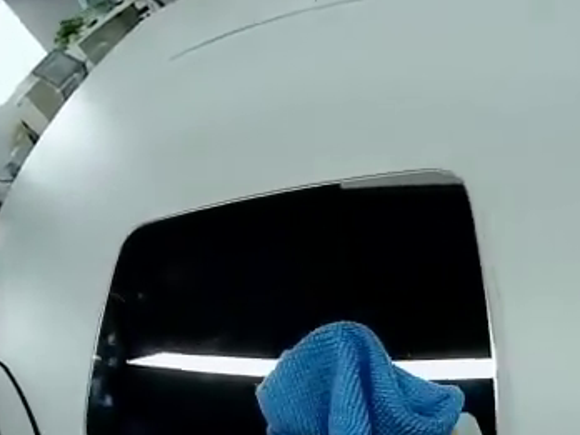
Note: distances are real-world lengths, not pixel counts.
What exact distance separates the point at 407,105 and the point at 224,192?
0.135 metres

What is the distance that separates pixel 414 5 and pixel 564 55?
17.9 cm

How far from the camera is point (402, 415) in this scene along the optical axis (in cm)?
9.1

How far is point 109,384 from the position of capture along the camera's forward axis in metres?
0.177

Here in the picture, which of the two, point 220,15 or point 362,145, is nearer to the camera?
point 362,145

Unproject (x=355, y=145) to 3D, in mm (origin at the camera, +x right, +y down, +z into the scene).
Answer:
(39, -45, 213)

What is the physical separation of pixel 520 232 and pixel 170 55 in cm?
55.1

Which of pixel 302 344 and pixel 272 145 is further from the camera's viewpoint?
pixel 272 145

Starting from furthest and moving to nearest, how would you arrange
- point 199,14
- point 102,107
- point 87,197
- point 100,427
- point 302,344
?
1. point 199,14
2. point 102,107
3. point 87,197
4. point 100,427
5. point 302,344

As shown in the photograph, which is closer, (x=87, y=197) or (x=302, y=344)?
(x=302, y=344)

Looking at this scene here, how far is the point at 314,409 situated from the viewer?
0.102 m

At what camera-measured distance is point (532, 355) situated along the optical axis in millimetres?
108

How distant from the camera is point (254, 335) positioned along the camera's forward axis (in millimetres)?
157

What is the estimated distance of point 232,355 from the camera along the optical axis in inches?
6.13

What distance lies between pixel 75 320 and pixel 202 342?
0.462ft

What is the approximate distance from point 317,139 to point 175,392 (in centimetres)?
17.5

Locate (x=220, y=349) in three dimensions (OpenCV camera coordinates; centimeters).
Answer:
(-3.5, 6.2, 16.0)

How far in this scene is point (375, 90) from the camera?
0.798ft

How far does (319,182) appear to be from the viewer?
200 millimetres

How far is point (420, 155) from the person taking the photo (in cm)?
19.0

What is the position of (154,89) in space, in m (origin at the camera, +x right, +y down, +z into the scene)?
(-0.186, -0.182, 0.435)

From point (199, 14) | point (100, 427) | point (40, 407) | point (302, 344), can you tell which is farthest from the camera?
point (199, 14)

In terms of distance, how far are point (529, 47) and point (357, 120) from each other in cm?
18.0
